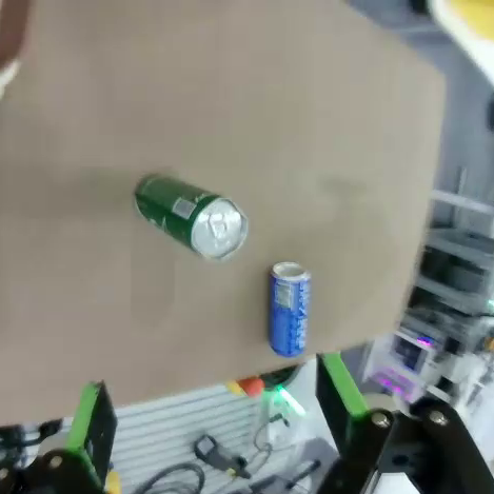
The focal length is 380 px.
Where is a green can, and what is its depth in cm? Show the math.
Pixel: (191, 215)
Endpoints: (174, 238), (205, 190)
Size in the image = √((205 - 174)² + (238 - 190)²) = 57 px
Real size ≈ 4.7 cm
Depth = focal length × real size / size in the image = 380 × 4.7 / 57 = 31.3 cm
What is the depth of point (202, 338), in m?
0.511
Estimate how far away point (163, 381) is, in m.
0.500
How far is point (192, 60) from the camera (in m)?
0.379
